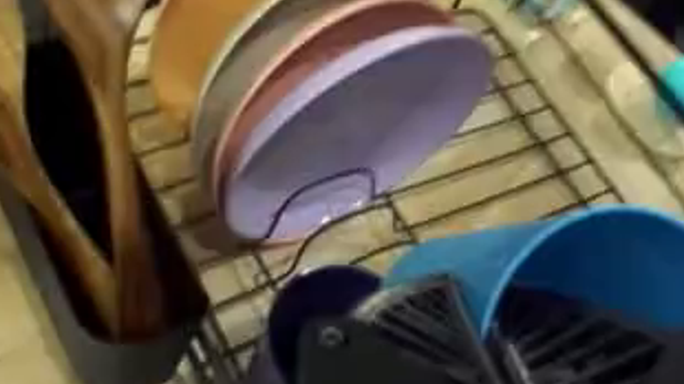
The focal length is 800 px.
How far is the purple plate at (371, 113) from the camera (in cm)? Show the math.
Real size ~ 16.9 cm
Edge pixels: (230, 228), (473, 34)
Size in the image = sqrt((473 - 230)**2 + (228 - 34)**2) = 311 px
Distance from the camera = focal length * real size / size in the image = 800 * 16.9 / 311 = 43.5 cm
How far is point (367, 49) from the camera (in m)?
0.38
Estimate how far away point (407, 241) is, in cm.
53.6
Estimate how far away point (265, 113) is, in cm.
38.7
